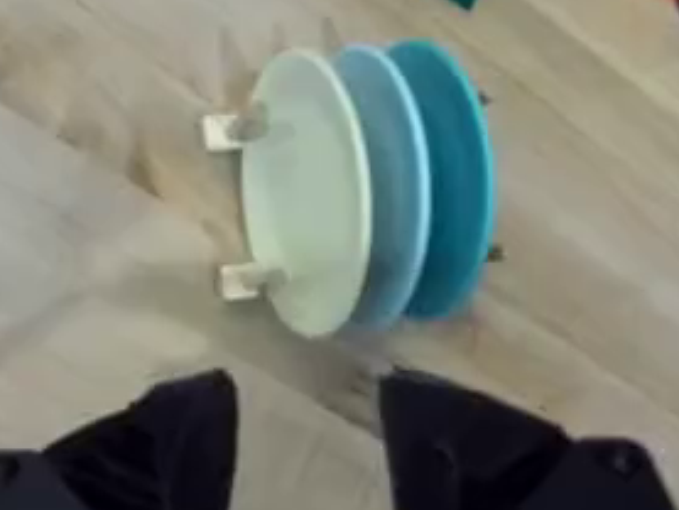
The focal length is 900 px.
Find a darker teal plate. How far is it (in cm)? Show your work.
Position in the image: (442, 165)
Opposite edges: (433, 44), (455, 311)
Size in the image = √((455 − 433)² + (311 − 44)²) = 268 px
True size ≈ 9.9 cm
Depth = focal length × true size ÷ size in the image = 900 × 9.9 ÷ 268 = 33.2 cm
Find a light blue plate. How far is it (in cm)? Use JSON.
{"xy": [383, 180], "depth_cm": 32.5}
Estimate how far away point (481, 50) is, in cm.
44.3
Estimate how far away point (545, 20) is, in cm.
45.1
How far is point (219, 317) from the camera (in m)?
0.419
